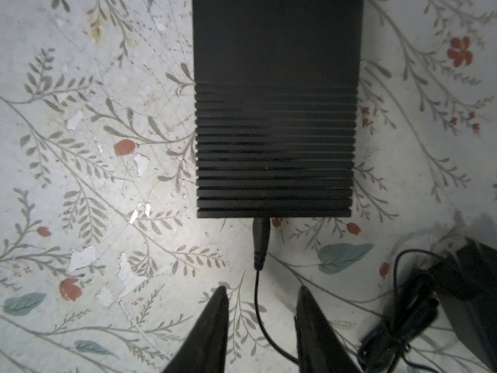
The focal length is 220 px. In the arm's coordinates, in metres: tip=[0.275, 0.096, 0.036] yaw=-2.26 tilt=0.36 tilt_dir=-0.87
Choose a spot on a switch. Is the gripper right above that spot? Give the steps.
Switch: at (276, 85)
Where the gripper would land: (258, 272)
Offset right in the image ≈ 0.007 m
Offset up in the image ≈ 0.083 m
Image right, in the arm's axes = (cos(yaw), sin(yaw)) = (cos(-2.26), sin(-2.26)) = (-0.636, -0.772)
Image up, in the arm's axes = (-sin(yaw), cos(yaw)) = (0.772, -0.636)
Move = offset right × image right + offset up × image up = 0.007 × (-0.636, -0.772) + 0.083 × (0.772, -0.636) = (0.060, -0.058) m
Target = tip + move = (0.275, 0.096) + (0.060, -0.058) = (0.335, 0.038) m
Distance to move = √(0.060² + (-0.058)²) = 0.083 m
Lined up (within 0.02 m)? 0.083 ≥ 0.02, so no
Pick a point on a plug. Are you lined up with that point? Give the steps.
Plug: at (262, 240)
Where the gripper would land: (258, 272)
Offset right in the image ≈ 0.002 m
Offset up in the image ≈ 0.018 m
Image right, in the arm's axes = (cos(yaw), sin(yaw)) = (cos(-2.26), sin(-2.26)) = (-0.636, -0.772)
Image up, in the arm's axes = (-sin(yaw), cos(yaw)) = (0.772, -0.636)
Move = offset right × image right + offset up × image up = 0.002 × (-0.636, -0.772) + 0.018 × (0.772, -0.636) = (0.013, -0.013) m
Target = tip + move = (0.275, 0.096) + (0.013, -0.013) = (0.288, 0.083) m
Distance to move = √(0.013² + (-0.013)²) = 0.018 m
Lined up (within 0.02 m)? 0.018 < 0.02, so yes
